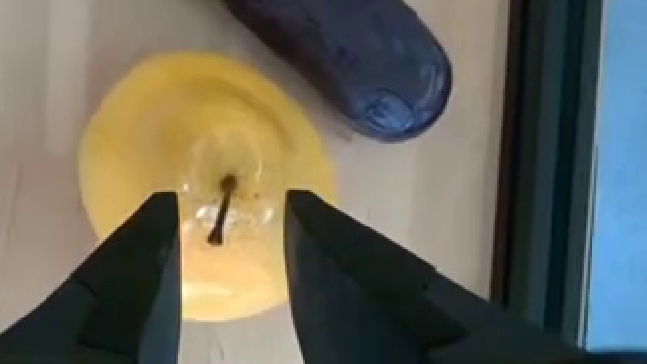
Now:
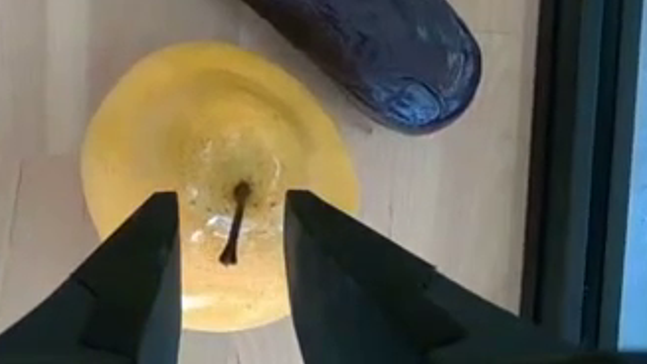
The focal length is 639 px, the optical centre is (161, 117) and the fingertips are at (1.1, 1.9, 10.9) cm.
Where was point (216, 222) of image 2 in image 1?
[204, 213]
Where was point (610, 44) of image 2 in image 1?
[574, 59]
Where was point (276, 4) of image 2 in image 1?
[264, 19]
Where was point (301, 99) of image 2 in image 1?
[286, 107]
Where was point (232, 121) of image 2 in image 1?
[220, 123]
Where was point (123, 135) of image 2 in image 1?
[120, 137]
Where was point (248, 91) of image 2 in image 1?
[236, 98]
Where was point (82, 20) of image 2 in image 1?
[81, 28]
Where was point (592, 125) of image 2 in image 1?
[556, 135]
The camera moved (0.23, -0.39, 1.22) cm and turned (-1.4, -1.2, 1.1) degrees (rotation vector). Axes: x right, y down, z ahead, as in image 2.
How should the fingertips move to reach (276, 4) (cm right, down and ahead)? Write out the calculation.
Same point in image 1: (264, 19)
Lens distortion: small
Corrected for the turn = (264, 19) rotated by (1.4, 1.2, -1.1) degrees = (276, 0)
Disparity in y = 0 - 4 = -4 px, too small to triangulate
Estimated depth ~ 17.9 cm
Right of the camera = (x - centre x) * depth / focal length = (276 - 161) * 17.9 / 639 = 3.2 cm
Down from the camera = (y - centre y) * depth / focal length = (4 - 117) * 17.9 / 639 = -3.2 cm
From the fingertips = (right, down, depth) - fingertips = (3.2, -3.2, 17.9) - (1.1, 1.9, 10.9) = (2.1, -5.1, 7.0) cm
Would closing now pinch that exact spot? no
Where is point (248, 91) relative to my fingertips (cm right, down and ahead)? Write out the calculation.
Same point in image 1: (236, 98)
Lens distortion: small, but the parallax is too slight for a reliable depth
Estimated depth ~ 14.2 cm
Right of the camera = (x - centre x) * depth / focal length = (248 - 161) * 14.2 / 639 = 1.9 cm
Down from the camera = (y - centre y) * depth / focal length = (91 - 117) * 14.2 / 639 = -0.6 cm
From the fingertips = (right, down, depth) - fingertips = (1.9, -0.6, 14.2) - (1.1, 1.9, 10.9) = (0.8, -2.5, 3.3) cm
Would closing now pinch that exact spot? no
